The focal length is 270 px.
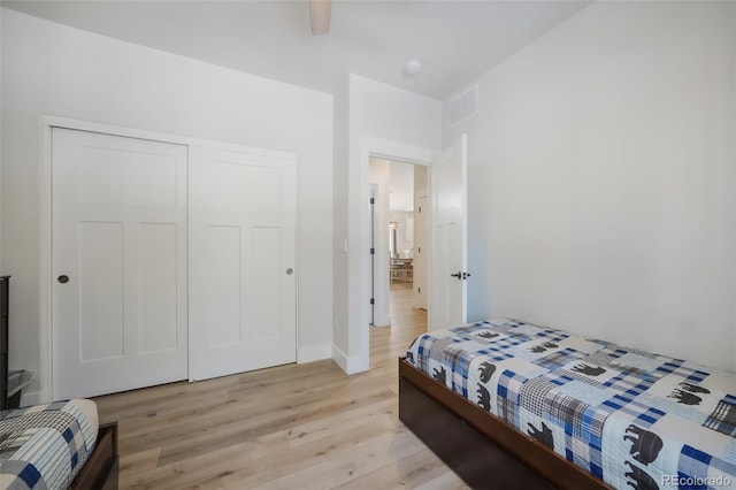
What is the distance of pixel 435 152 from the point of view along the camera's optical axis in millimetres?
2936

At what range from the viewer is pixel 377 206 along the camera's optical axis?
407 centimetres

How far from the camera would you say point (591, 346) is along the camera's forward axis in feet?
5.20

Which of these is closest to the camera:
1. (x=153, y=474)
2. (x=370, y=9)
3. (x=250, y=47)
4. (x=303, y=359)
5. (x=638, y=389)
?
(x=638, y=389)

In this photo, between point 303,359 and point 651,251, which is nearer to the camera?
point 651,251

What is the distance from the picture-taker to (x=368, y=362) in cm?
259

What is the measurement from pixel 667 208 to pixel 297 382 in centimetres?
274

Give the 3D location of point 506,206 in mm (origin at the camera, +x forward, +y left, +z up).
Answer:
(2377, -1210, 336)

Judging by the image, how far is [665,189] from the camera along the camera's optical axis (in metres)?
1.50

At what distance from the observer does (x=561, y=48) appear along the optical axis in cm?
198

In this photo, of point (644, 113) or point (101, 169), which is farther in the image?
point (101, 169)

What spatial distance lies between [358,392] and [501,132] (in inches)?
98.7

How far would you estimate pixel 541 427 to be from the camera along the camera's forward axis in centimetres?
105

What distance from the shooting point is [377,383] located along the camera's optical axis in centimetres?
229

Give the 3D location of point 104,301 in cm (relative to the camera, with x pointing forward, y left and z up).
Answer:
(205, 199, -43)

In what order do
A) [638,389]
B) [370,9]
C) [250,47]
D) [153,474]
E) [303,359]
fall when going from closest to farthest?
[638,389] → [153,474] → [370,9] → [250,47] → [303,359]

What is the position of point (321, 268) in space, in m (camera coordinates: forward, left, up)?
(2.81, 0.48, -0.24)

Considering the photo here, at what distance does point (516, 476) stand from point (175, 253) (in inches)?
104

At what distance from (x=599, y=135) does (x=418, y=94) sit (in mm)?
1692

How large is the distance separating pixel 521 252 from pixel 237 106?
9.15 ft

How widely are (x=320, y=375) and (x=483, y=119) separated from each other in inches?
110

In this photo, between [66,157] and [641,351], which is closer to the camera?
[641,351]

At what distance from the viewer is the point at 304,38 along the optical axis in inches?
82.0
